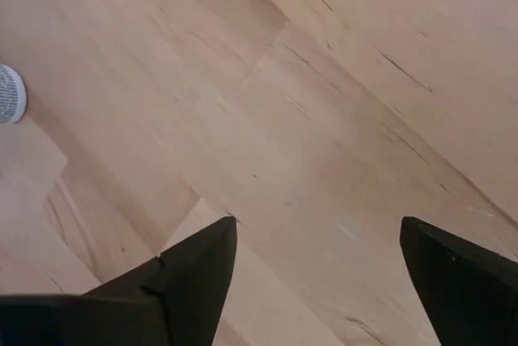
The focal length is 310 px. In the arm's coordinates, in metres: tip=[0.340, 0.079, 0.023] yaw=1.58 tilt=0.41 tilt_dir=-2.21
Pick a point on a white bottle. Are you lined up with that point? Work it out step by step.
White bottle: at (6, 86)
Spot straight below the gripper: (341, 208)
Error right in the image ≈ -0.192 m
Error up in the image ≈ 0.060 m
Image right, in the arm's axes = (cos(yaw), sin(yaw)) = (cos(1.58), sin(1.58)) = (-0.009, 1.000)
Image up, in the arm's axes = (-sin(yaw), cos(yaw)) = (-1.000, -0.009)
Move = error right × image right + error up × image up = -0.192 × (-0.009, 1.000) + 0.060 × (-1.000, -0.009) = (-0.058, -0.193) m
Target = tip + move = (0.340, 0.079) + (-0.058, -0.193) = (0.282, -0.114) m
Distance to move = √((-0.058)² + (-0.193)²) = 0.202 m
Lined up (within 0.02 m)? 0.202 ≥ 0.02, so no
